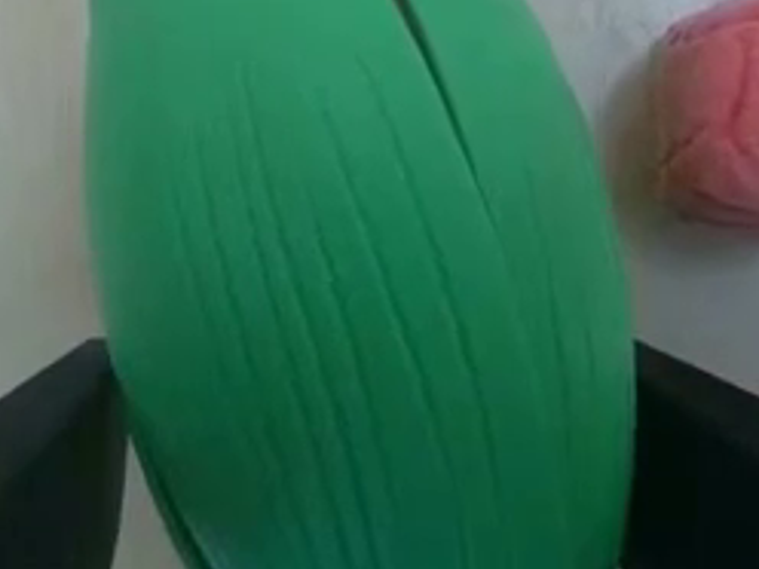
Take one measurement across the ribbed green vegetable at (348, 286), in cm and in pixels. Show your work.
Physical size: about 4.2 cm
Edges: (112, 334), (613, 234)
Apparent size = sqrt((613 - 112)^2 + (334 - 234)^2) = 511 px
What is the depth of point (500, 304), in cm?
7.4
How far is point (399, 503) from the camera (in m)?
0.076
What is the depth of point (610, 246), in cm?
8.1
